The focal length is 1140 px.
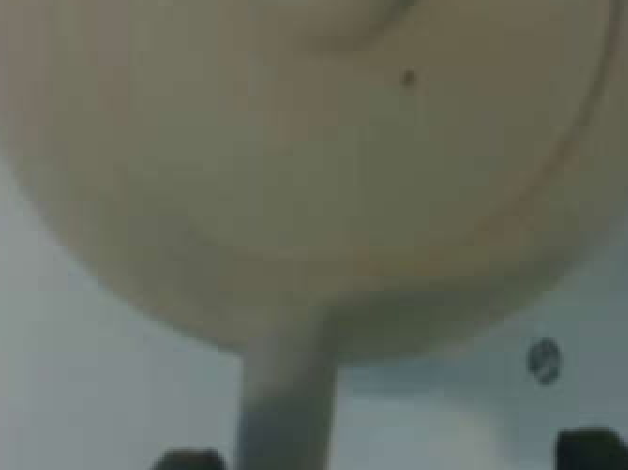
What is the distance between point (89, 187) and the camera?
18.2cm

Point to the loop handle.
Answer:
[288,446]

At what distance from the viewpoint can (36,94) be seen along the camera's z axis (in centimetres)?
18.0

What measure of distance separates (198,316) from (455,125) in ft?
0.169

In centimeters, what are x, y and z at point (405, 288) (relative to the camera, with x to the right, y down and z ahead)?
(1.5, 0.9, 18.3)

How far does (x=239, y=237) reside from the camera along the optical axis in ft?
0.594

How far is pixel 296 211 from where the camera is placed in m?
0.180

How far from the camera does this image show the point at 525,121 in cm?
17.7

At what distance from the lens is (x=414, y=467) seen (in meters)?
0.198

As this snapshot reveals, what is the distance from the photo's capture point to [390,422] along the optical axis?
0.645ft

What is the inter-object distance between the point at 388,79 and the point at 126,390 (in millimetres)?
69

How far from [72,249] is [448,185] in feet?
0.204

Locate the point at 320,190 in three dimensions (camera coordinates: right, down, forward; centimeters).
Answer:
(0.1, -0.7, 17.9)

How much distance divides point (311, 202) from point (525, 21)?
4.3cm

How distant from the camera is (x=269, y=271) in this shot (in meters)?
0.182
